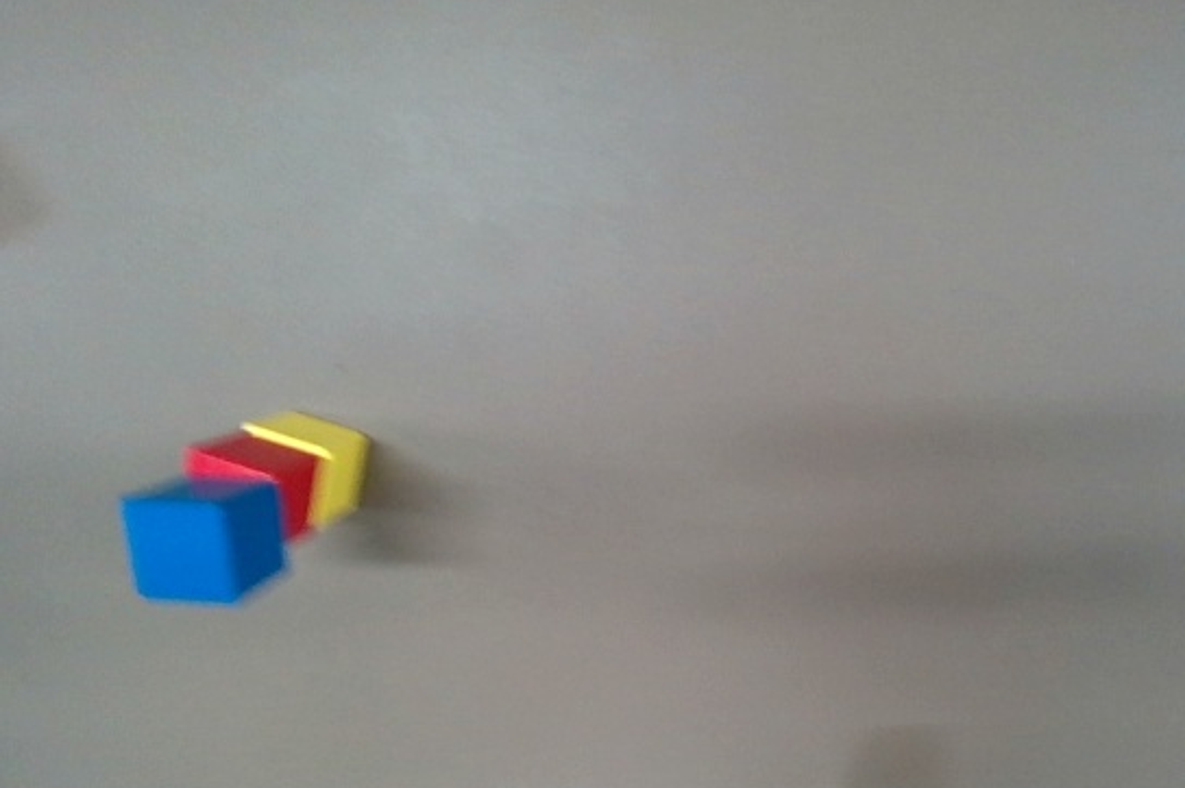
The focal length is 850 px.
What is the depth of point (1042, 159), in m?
0.45
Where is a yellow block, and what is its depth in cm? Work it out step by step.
Pixel: (340, 449)
Endpoints: (290, 412), (357, 505)
Apparent span = sqrt((357 - 290)^2 + (505 - 412)^2) = 115 px
Real span ≈ 6.9 cm
Distance from the camera = focal length * real span / apparent span = 850 * 6.9 / 115 = 51.0 cm
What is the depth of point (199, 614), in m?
0.56
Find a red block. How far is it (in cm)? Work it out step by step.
Pixel: (240, 456)
Endpoints: (210, 440), (311, 504)
Apparent span = sqrt((311 - 210)^2 + (504 - 440)^2) = 120 px
Real span ≈ 6.2 cm
Distance from the camera = focal length * real span / apparent span = 850 * 6.2 / 120 = 43.9 cm
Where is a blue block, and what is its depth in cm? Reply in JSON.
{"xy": [205, 543], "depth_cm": 38.6}
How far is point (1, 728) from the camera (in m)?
0.60
